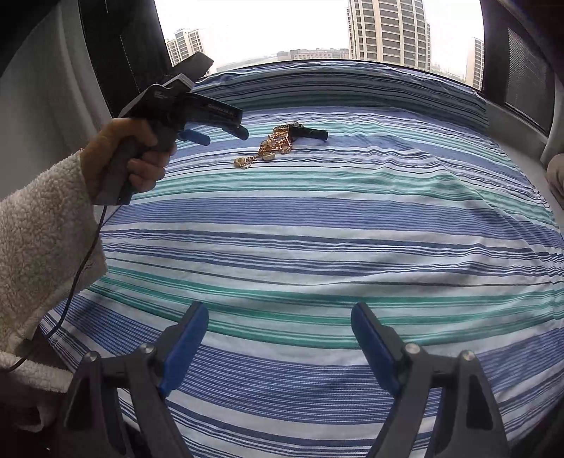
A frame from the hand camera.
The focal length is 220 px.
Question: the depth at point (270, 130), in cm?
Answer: Roughly 44.0 centimeters.

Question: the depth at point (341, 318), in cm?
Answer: Roughly 17.6 centimeters.

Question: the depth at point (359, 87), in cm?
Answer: Roughly 46.4 centimeters.

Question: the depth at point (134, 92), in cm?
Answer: Roughly 65.8 centimeters.

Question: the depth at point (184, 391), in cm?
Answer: Roughly 14.8 centimeters.

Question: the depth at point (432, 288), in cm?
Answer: Roughly 17.3 centimeters.

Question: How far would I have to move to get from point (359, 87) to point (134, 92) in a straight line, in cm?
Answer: ~96.5 centimeters

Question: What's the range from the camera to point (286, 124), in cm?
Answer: Looks like 43.6 centimeters.

